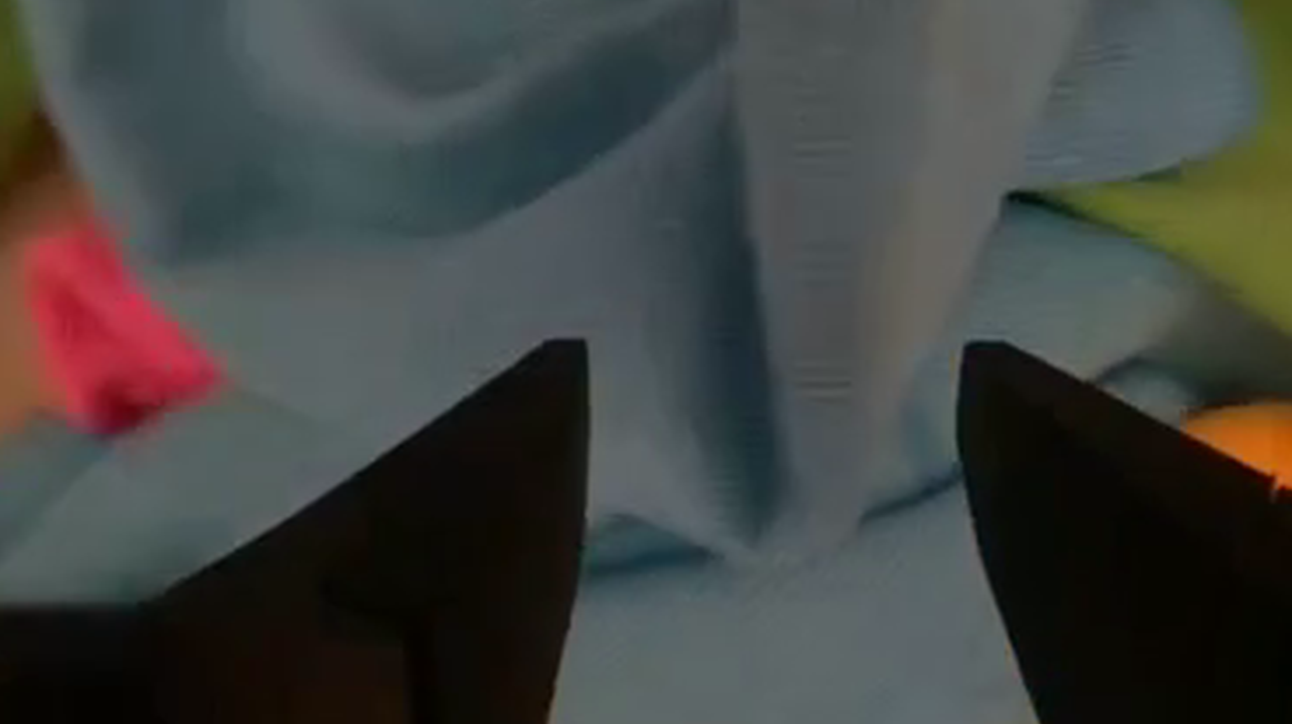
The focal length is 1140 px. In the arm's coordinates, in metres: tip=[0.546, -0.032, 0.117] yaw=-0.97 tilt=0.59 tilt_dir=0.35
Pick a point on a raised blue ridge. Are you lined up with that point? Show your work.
Raised blue ridge: pixel (859, 159)
Spot straight below the gripper: (724, 419)
Offset right in the image ≈ 0.006 m
Offset up in the image ≈ 0.023 m
Image right, in the arm's axes = (cos(yaw), sin(yaw)) = (cos(-0.97), sin(-0.97)) = (0.565, -0.825)
Image up, in the arm's axes = (-sin(yaw), cos(yaw)) = (0.825, 0.565)
Move = offset right × image right + offset up × image up = 0.006 × (0.565, -0.825) + 0.023 × (0.825, 0.565) = (0.022, 0.008) m
New position = tip + move = (0.546, -0.032) + (0.022, 0.008) = (0.568, -0.024) m
Length of the move = √(0.022² + 0.008²) = 0.023 m
Lined up (within 0.02 m)? 0.023 ≥ 0.02, so no
